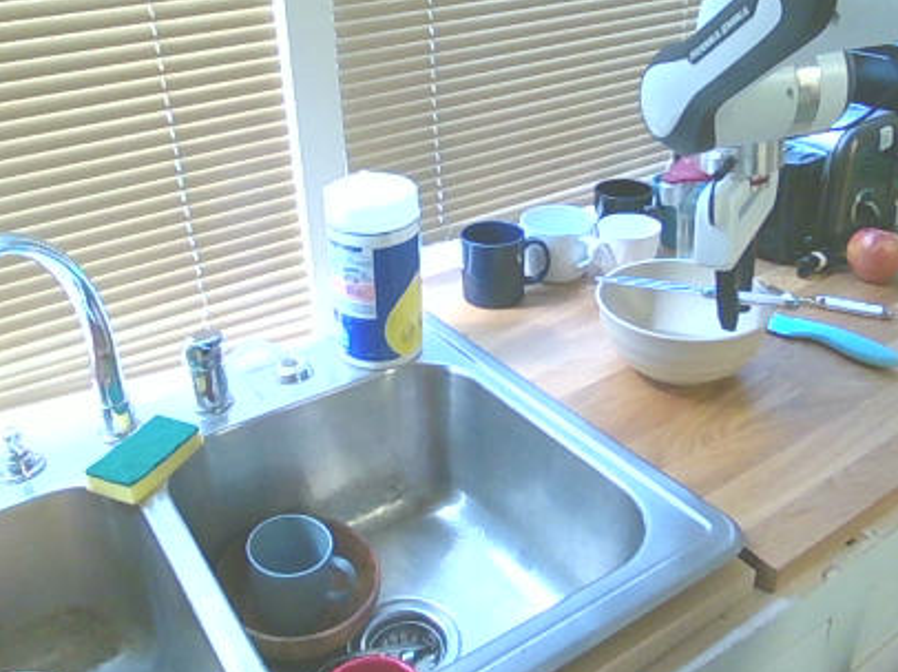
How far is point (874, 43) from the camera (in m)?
0.583
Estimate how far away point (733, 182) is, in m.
0.850
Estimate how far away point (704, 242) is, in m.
0.836
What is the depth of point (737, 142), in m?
0.755
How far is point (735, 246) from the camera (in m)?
0.847
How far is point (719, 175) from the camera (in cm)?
82.6
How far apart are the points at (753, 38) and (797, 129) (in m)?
0.162
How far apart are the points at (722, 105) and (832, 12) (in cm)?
13.8
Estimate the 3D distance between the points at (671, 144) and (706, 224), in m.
0.116
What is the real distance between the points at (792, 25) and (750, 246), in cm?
40.0
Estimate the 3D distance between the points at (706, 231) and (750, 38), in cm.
24.8
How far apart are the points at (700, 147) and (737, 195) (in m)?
0.115
